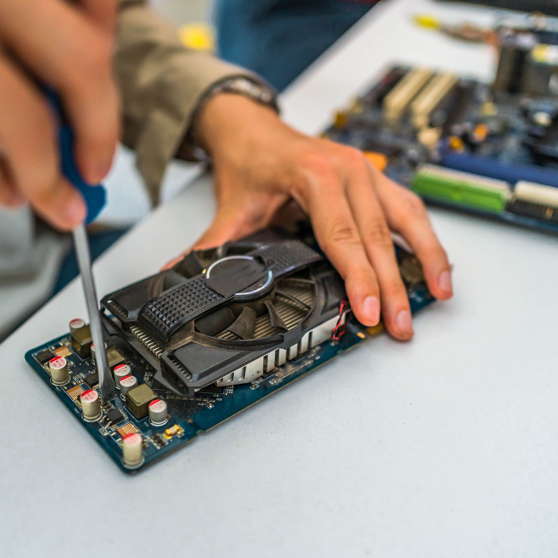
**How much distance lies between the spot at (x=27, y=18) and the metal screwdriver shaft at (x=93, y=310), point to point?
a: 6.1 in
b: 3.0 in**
a: 6.1 in

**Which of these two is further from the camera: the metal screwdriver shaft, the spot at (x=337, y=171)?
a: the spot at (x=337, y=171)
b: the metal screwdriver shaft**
a: the spot at (x=337, y=171)

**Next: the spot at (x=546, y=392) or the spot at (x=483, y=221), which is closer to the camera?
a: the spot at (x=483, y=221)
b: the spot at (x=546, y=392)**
b: the spot at (x=546, y=392)

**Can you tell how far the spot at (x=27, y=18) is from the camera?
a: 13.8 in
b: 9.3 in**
a: 13.8 in

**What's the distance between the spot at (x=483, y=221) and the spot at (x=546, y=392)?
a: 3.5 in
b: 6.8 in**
b: 6.8 in

